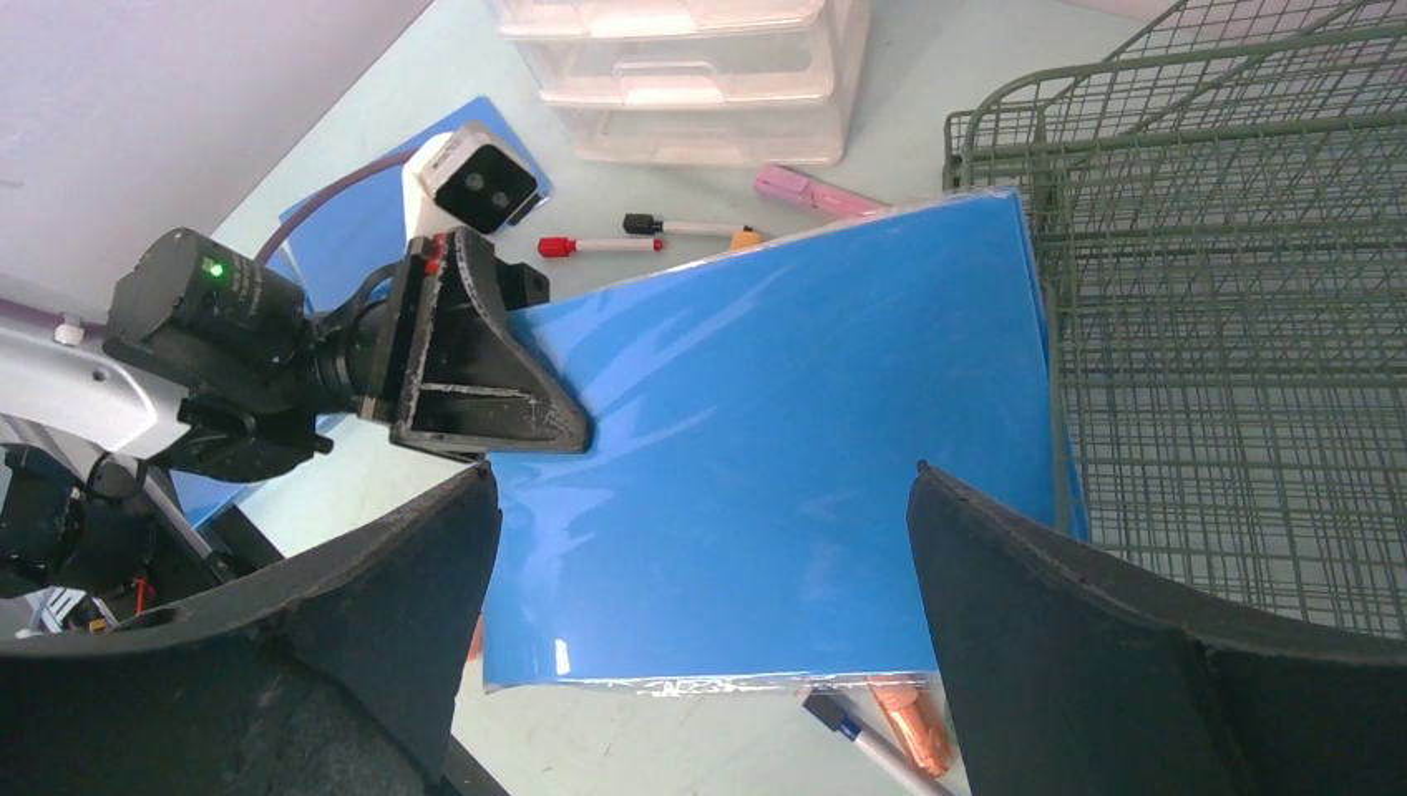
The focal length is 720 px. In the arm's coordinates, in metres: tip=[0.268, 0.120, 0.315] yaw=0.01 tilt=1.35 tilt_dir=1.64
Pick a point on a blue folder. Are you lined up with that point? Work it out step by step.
Blue folder: pixel (818, 360)
Spot straight below the gripper: (780, 578)
Offset right in the image ≈ 0.020 m
Offset up in the image ≈ 0.072 m
Image right, in the arm's axes = (cos(yaw), sin(yaw)) = (cos(0.01), sin(0.01)) = (1.000, 0.010)
Image up, in the arm's axes = (-sin(yaw), cos(yaw)) = (-0.010, 1.000)
Move = offset right × image right + offset up × image up = 0.020 × (1.000, 0.010) + 0.072 × (-0.010, 1.000) = (0.019, 0.072) m
New position = tip + move = (0.268, 0.120) + (0.019, 0.072) = (0.287, 0.192) m
Distance to move = √(0.019² + 0.072²) = 0.074 m
Lined up (within 0.02 m)? 0.074 ≥ 0.02, so no
